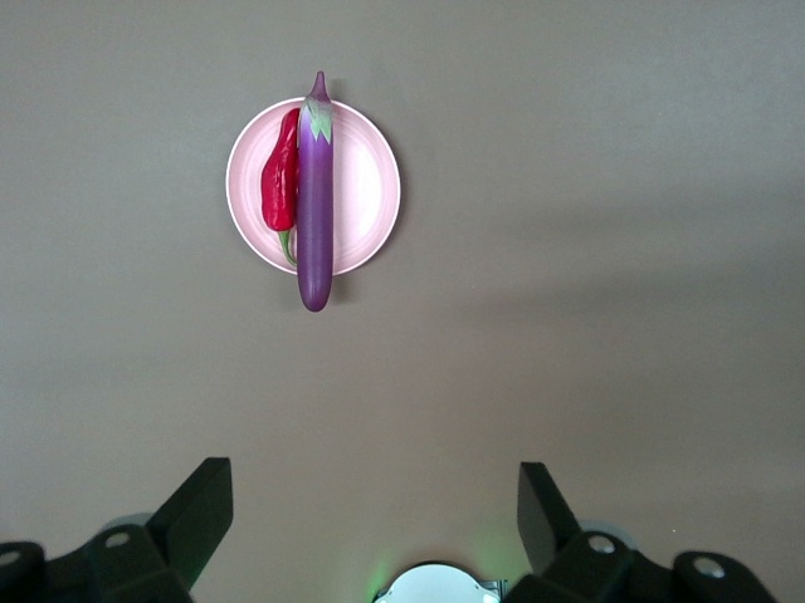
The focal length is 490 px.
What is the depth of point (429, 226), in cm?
57.9
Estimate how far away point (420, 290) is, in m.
0.60
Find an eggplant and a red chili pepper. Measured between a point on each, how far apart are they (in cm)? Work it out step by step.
Eggplant: at (315, 197), depth ≈ 51.6 cm
Red chili pepper: at (278, 182), depth ≈ 52.8 cm
Gap across the image ≈ 4.6 cm
Depth gap = 52.8 - 51.6 = 1.2 cm
Distance = sqrt(gap across the image^2 + depth gap^2) = sqrt(4.6^2 + 1.2^2) = 4.8 cm
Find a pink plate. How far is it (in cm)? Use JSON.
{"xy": [367, 175], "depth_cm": 56.0}
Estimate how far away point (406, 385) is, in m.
0.63
